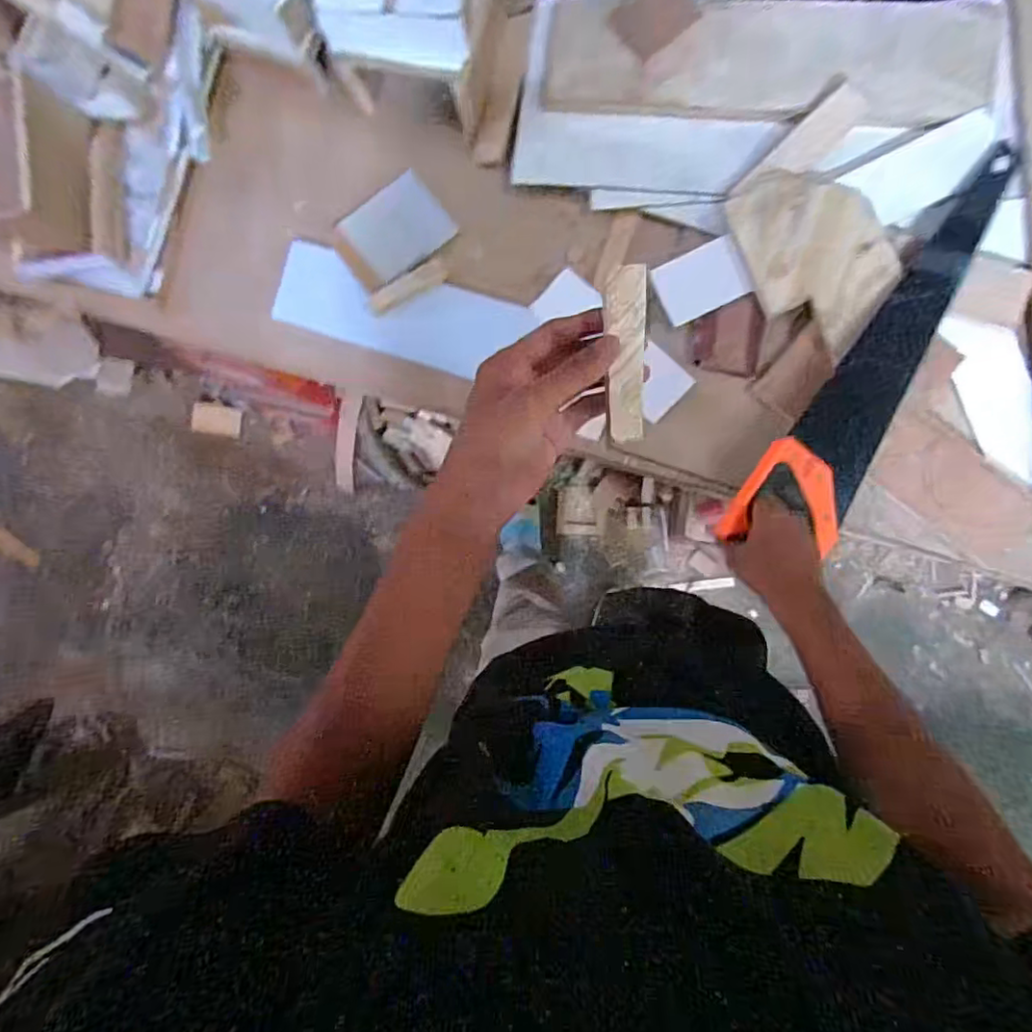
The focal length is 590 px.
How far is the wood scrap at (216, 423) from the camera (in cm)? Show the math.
Endpoints: (190, 415), (242, 423)
True size ≈ 14.3 cm
Size in pixels = sqrt((242 - 190)^2 + (423 - 415)^2) = 53 px
Distance = focal length * true size / size in pixels = 590 * 14.3 / 53 = 159.2 cm
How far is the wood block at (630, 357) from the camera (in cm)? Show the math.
Endpoints: (625, 265), (621, 443)
True size ≈ 10.5 cm
Size in pixels = sqrt((625 - 621)^2 + (443 - 265)^2) = 178 px
Distance = focal length * true size / size in pixels = 590 * 10.5 / 178 = 34.8 cm
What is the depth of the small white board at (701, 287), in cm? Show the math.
Endpoints: (659, 301), (741, 262)
True size ≈ 10.4 cm
Size in pixels = sqrt((741 - 659)^2 + (301 - 262)^2) = 91 px
Distance = focal length * true size / size in pixels = 590 * 10.4 / 91 = 67.4 cm
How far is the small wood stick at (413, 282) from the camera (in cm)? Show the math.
Endpoints: (369, 305), (446, 266)
True size ≈ 10.6 cm
Size in pixels = sqrt((446 - 369)^2 + (305 - 266)^2) = 86 px
Distance = focal length * true size / size in pixels = 590 * 10.6 / 86 = 72.7 cm
